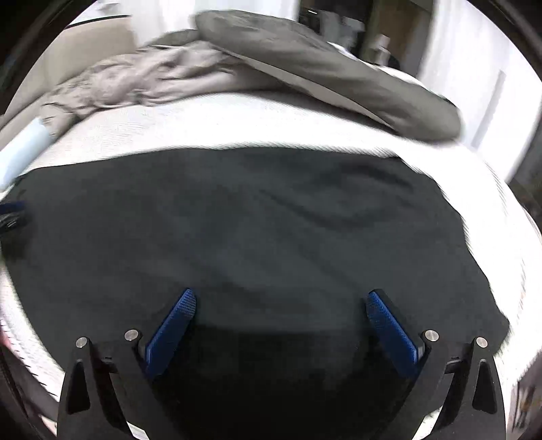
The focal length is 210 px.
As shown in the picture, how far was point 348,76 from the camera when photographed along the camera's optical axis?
13.96 inches

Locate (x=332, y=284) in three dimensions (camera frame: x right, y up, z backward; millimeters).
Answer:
(37, -36, -130)

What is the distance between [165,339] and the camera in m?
0.07

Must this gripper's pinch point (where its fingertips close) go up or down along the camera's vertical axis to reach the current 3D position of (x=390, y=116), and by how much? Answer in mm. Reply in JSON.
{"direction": "up", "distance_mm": 307}

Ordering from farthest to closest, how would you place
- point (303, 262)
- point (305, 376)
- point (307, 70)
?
point (307, 70) → point (303, 262) → point (305, 376)

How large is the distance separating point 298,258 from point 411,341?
0.300ft

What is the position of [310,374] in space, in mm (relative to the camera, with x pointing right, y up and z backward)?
(20, -84, -98)

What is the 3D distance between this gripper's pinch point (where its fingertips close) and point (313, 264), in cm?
2.9

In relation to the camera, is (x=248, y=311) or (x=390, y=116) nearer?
(x=248, y=311)

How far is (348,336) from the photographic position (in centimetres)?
10.9

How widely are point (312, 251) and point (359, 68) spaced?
47.8 centimetres

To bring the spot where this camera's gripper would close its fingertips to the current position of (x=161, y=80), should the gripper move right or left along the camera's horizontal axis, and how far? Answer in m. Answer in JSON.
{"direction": "left", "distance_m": 0.394}

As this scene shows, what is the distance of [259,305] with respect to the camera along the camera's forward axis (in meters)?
0.12

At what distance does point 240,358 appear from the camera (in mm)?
101

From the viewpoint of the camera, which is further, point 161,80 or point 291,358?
point 161,80

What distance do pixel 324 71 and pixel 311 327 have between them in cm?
50.1

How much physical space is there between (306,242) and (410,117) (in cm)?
47.6

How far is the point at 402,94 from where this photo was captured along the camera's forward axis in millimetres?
349

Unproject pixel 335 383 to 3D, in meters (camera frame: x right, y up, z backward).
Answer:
(0.035, -0.090, -0.093)

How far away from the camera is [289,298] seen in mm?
124

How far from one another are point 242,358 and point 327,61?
1.791 feet

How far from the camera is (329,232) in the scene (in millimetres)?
152

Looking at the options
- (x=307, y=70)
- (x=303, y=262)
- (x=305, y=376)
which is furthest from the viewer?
(x=307, y=70)

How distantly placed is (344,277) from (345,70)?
47.1cm

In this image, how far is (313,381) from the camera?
0.10 metres

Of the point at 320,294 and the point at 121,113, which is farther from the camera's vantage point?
the point at 121,113

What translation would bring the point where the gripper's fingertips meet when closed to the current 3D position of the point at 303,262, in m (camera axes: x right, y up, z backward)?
(0.017, 0.015, -0.010)
